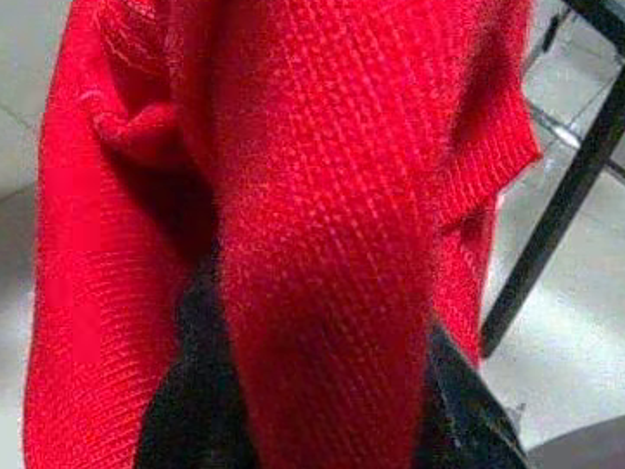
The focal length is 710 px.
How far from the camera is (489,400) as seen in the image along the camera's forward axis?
73mm

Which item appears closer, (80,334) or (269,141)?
(269,141)

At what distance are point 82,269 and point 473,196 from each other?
58 millimetres

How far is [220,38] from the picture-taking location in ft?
0.20

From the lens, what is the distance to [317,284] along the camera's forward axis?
54 millimetres

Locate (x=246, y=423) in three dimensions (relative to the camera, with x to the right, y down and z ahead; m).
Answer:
(-0.006, 0.017, 0.062)

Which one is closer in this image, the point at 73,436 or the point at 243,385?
the point at 243,385

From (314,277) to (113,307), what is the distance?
0.179ft

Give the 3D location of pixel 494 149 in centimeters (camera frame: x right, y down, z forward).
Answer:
(2.4, -1.1, 9.8)

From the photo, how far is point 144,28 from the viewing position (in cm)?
9.8

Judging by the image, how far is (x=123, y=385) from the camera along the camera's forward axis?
0.10 metres

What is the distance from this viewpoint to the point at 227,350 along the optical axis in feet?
0.22

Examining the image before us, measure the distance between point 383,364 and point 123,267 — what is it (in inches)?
2.27

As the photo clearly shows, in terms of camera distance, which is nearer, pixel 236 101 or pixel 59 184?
pixel 236 101

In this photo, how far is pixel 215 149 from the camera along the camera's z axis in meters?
0.07

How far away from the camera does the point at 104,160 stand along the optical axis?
0.11m

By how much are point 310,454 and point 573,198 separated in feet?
2.76

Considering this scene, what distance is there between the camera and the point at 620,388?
104.0 centimetres

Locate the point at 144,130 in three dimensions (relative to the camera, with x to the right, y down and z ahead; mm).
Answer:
(-24, -15, 99)

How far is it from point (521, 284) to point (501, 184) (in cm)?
87.3

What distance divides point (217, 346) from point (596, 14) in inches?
30.36
